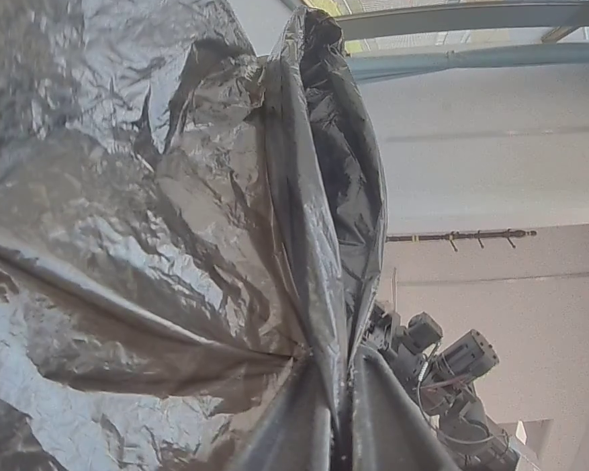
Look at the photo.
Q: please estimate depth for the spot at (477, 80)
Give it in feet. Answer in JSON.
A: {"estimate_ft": 8.0}
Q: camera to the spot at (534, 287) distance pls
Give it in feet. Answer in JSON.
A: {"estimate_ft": 9.7}
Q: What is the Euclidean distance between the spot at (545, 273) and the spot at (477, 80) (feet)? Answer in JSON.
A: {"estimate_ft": 6.4}
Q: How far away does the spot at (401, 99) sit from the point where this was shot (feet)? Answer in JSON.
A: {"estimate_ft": 8.7}
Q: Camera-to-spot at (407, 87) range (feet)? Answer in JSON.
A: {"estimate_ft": 8.6}
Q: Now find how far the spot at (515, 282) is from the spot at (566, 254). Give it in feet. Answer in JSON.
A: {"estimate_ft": 1.9}
